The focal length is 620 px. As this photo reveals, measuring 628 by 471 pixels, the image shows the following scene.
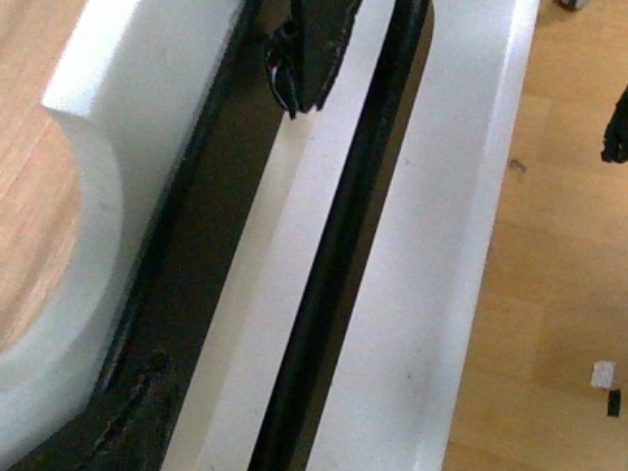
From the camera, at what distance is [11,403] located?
0.280 ft

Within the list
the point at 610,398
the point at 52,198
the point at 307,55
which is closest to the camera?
the point at 307,55

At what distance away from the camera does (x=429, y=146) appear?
289 mm

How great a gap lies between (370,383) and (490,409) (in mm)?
701

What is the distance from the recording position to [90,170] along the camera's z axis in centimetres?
9.3

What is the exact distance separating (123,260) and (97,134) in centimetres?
2.0

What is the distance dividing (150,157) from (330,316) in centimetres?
4.1

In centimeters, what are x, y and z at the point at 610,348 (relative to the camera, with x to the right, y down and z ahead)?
(43.0, 16.5, 87.1)

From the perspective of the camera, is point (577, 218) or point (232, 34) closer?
point (232, 34)

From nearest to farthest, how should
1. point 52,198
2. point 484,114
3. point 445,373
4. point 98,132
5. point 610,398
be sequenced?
point 98,132, point 52,198, point 445,373, point 484,114, point 610,398

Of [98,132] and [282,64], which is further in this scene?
[282,64]

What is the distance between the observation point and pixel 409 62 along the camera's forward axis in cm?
12.3

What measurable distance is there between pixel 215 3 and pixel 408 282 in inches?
7.40

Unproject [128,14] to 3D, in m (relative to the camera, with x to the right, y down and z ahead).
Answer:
(-0.025, -0.030, 0.087)

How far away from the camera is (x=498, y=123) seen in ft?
0.925

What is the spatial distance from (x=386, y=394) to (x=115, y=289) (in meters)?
0.183

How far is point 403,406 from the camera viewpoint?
0.840 feet

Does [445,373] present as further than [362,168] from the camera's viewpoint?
Yes

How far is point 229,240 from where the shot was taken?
11.9 centimetres

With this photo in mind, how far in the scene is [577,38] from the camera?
1017mm

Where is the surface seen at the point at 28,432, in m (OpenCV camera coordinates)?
(-0.040, 0.028, 0.089)

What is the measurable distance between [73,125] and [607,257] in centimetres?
94.6

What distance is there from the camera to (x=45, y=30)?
0.634 feet
